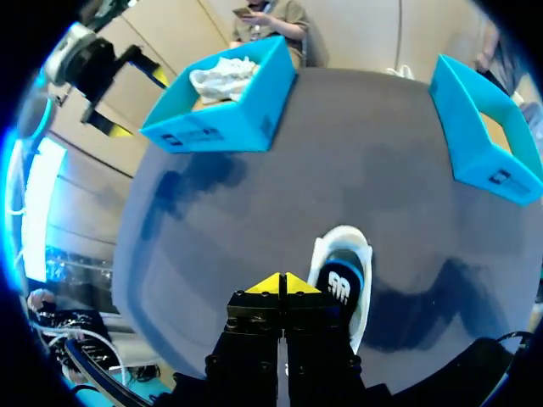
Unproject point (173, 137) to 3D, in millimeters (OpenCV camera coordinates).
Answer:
(-278, -179, 365)

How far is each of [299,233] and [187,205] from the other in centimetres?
27.8

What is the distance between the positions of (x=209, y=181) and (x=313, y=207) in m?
0.246

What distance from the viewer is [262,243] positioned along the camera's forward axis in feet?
1.025

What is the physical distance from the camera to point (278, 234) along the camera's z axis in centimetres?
30.9

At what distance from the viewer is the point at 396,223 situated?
258 millimetres

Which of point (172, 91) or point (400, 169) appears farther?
point (172, 91)

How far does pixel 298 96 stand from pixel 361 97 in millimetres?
161

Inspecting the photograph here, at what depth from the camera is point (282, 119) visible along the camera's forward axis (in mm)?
379

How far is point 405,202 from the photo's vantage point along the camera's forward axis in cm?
26.2

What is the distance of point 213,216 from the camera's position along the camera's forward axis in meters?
0.358

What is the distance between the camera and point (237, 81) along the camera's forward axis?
1.261ft

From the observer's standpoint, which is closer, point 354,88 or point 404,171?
point 404,171

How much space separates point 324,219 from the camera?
0.967 feet

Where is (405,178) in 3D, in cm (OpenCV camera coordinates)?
(22.6, -5.6, 27.1)

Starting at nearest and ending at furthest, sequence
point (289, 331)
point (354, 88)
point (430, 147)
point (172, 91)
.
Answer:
point (289, 331)
point (430, 147)
point (354, 88)
point (172, 91)

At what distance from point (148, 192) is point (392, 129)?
27.58 inches

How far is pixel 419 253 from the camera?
23.2cm

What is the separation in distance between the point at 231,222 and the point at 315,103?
331 mm

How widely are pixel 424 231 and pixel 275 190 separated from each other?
0.944ft

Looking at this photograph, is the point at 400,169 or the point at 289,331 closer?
the point at 289,331

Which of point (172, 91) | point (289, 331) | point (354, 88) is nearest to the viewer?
point (289, 331)

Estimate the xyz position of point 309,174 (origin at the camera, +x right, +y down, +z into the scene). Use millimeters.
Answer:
(48, -64, 325)
